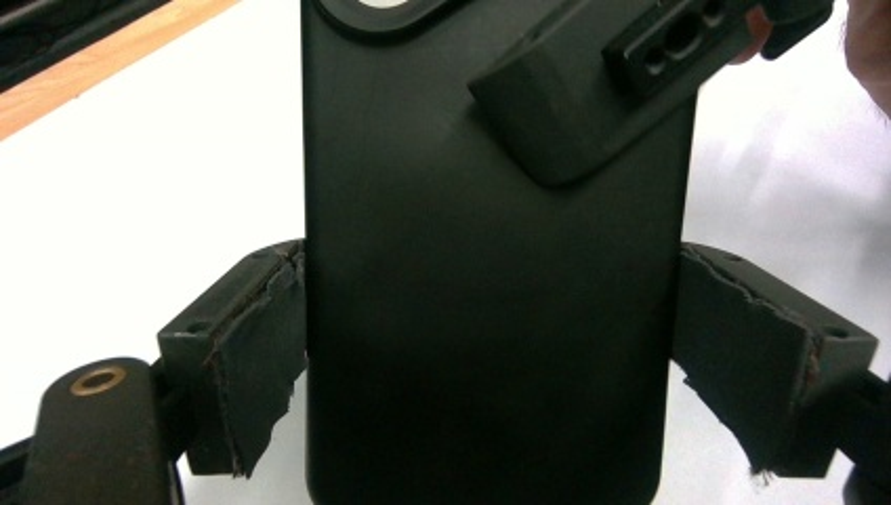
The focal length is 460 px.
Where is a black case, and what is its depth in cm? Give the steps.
Location: (490, 278)
Edge pixels: (307, 252), (677, 252)
Span in the image = 677 − 307 = 370 px
True span ≈ 7.1 cm
Distance from the camera = focal length × true span ÷ span in the image = 460 × 7.1 ÷ 370 = 8.8 cm
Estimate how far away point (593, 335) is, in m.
0.09
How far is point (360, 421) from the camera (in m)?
0.09
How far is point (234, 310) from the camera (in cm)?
6.7
